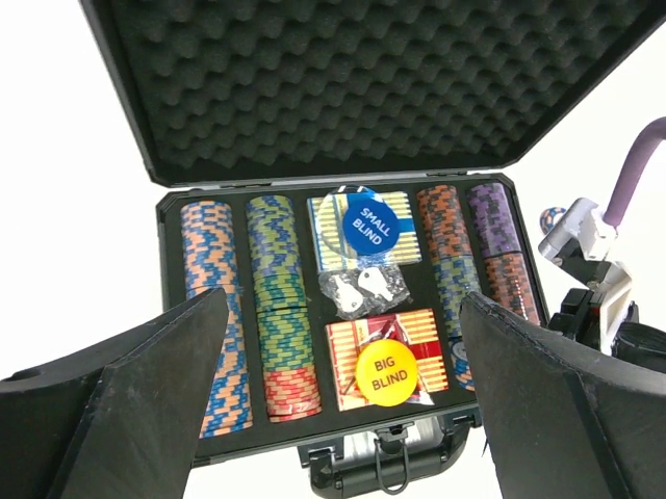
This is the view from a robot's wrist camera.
[request] Tell me the sideways offset of the yellow BIG BLIND button at pixel (386, 378) relative to the end effector. Give it in centimeters.
[reply] Relative to the jaws, the side-to-side position of the yellow BIG BLIND button at pixel (386, 378) is 3.5 centimetres right.
[request] Is the blue SMALL BLIND button at pixel (364, 219) inside 29 centimetres of the manipulator's finger tips? Write 1 for yes and 0 for no.
[reply] 1
[request] Would the yellow BIG BLIND button at pixel (386, 378) remain out ahead of the end effector after it moves 2.9 centimetres forward? Write 1 for yes and 0 for no.
[reply] 1
[request] Tell me how far the end effector's fingertips are from the case handle. Give it in centimeters.
[reply] The case handle is located 24.9 centimetres from the end effector's fingertips.
